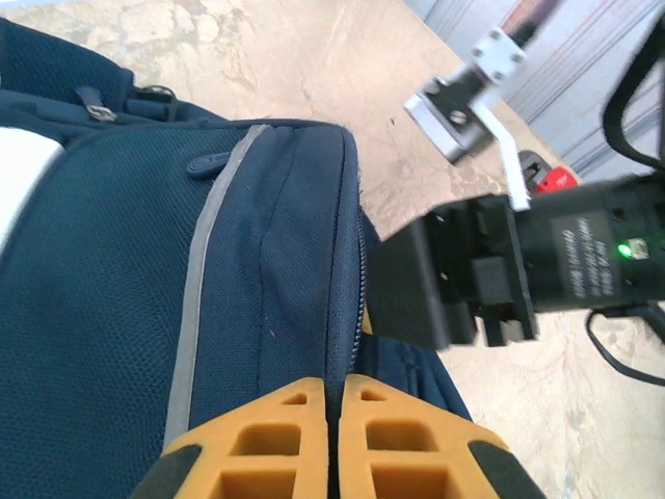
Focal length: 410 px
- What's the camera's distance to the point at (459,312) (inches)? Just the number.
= 5.9
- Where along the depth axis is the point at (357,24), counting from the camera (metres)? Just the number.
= 0.526
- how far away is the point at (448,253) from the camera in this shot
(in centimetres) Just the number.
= 15.0
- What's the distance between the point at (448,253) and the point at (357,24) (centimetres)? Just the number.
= 47.7
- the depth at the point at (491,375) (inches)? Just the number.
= 13.7
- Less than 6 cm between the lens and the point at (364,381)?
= no
